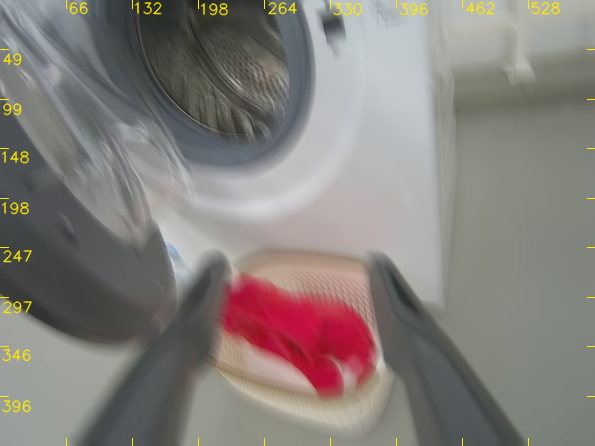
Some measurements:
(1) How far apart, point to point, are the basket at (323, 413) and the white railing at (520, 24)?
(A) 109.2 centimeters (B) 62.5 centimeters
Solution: (A) 109.2 centimeters
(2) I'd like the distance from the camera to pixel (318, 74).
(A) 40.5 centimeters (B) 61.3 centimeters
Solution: (A) 40.5 centimeters
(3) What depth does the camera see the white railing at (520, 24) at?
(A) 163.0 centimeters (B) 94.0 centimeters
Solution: (B) 94.0 centimeters
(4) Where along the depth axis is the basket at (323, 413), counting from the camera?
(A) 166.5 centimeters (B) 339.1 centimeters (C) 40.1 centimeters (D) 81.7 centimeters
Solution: (C) 40.1 centimeters
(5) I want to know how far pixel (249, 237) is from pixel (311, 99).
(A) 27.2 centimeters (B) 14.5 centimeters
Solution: (A) 27.2 centimeters
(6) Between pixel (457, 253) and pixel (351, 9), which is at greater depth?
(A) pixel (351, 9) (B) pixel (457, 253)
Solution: (B) pixel (457, 253)
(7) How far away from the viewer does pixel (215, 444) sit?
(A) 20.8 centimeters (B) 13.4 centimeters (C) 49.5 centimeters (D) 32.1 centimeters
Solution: (C) 49.5 centimeters
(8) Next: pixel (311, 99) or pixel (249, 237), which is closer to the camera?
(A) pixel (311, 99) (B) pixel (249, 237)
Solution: (A) pixel (311, 99)
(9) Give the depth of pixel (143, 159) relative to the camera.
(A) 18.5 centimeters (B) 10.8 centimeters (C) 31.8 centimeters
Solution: (C) 31.8 centimeters
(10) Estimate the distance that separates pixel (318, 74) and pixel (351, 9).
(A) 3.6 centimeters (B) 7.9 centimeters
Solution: (B) 7.9 centimeters
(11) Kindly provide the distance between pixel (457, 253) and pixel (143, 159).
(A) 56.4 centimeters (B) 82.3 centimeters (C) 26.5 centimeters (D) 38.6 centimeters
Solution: (A) 56.4 centimeters
